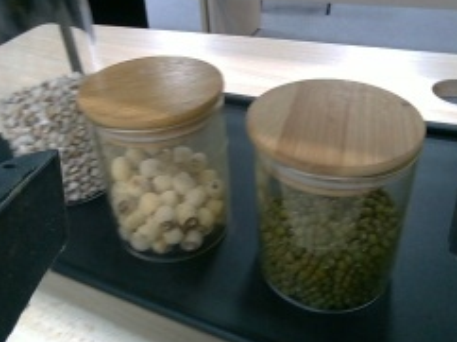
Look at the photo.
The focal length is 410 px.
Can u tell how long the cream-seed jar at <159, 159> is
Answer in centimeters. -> 11.2 centimeters
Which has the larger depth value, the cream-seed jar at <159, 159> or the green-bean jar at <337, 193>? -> The cream-seed jar
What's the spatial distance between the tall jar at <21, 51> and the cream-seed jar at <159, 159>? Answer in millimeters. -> 100 millimeters
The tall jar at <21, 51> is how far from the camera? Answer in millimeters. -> 222 millimeters
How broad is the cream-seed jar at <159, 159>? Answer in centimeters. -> 6.5 centimeters
